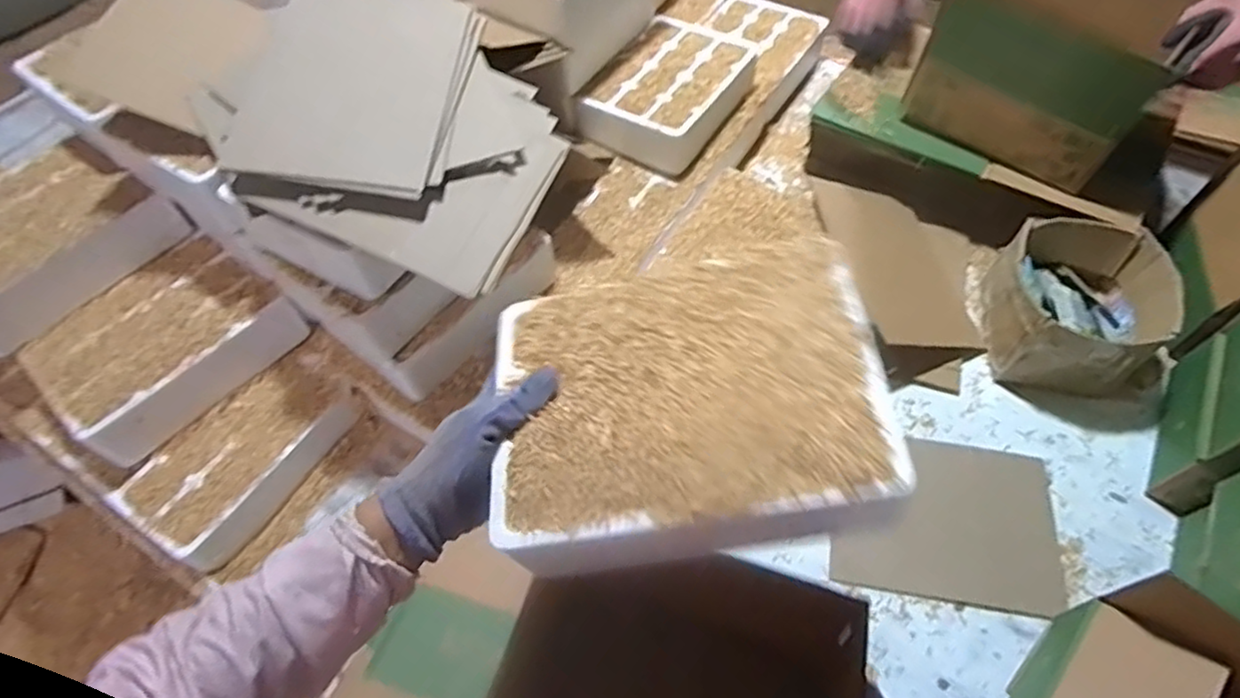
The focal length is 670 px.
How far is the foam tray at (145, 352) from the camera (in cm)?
78.5
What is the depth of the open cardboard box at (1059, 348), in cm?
83.7
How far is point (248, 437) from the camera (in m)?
0.754
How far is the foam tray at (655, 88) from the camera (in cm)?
101.4
